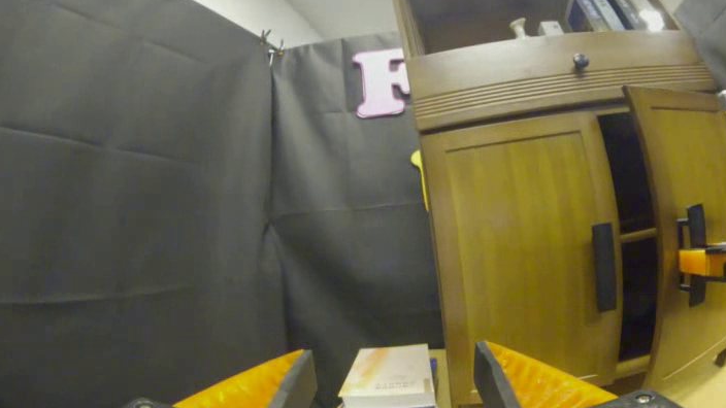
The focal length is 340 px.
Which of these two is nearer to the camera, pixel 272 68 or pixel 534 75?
pixel 534 75

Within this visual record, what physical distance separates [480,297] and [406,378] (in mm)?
315

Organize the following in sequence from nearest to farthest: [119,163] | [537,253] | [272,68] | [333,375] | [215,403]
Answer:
1. [215,403]
2. [537,253]
3. [119,163]
4. [333,375]
5. [272,68]

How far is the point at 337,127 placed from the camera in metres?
1.33

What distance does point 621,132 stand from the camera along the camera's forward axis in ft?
1.42

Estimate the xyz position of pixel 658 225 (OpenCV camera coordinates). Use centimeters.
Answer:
(36.7, 3.6, 29.0)

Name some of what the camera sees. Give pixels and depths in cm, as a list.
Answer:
- wooden shoe cabinet (536, 93): 47.0 cm
- small knob (580, 62): 43.1 cm

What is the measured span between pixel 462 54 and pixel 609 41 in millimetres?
298

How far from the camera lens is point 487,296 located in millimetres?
480

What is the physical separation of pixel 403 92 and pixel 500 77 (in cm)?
89.0

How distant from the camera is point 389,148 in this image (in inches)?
50.29

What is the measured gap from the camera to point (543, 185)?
0.46 meters

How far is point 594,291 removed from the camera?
42.1cm

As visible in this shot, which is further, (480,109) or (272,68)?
(272,68)

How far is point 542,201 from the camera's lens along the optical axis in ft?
1.51

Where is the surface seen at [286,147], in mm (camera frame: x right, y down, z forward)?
(-318, -259, 1312)

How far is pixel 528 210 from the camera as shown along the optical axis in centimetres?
46.8

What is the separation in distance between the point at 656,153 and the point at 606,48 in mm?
283
